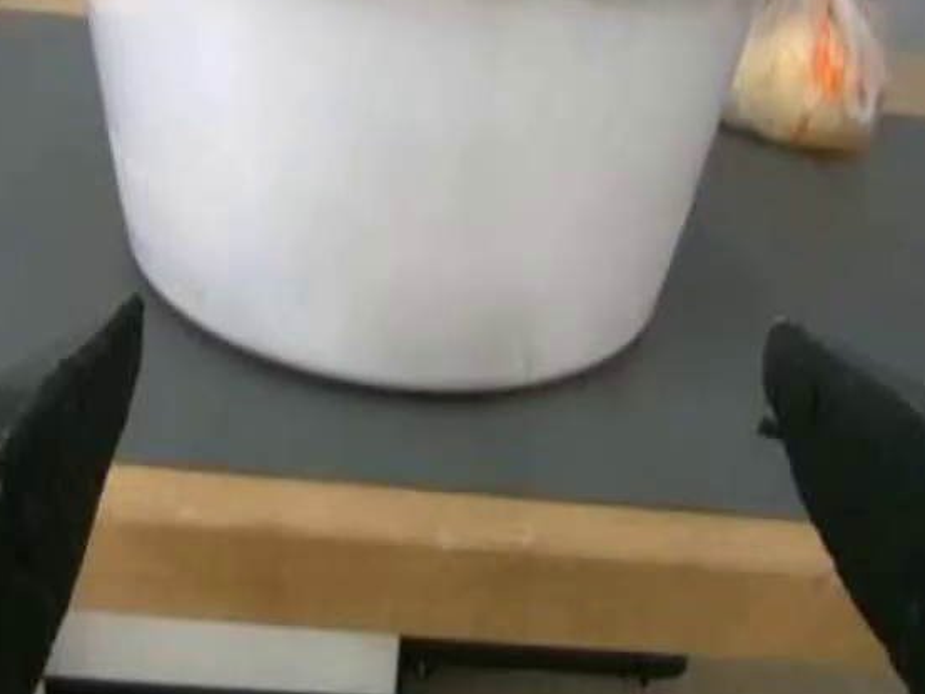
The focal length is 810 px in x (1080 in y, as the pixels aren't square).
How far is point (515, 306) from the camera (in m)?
0.210
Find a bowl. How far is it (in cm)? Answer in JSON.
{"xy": [408, 127], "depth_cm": 18.2}
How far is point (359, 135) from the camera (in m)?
0.185
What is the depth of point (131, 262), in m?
0.268
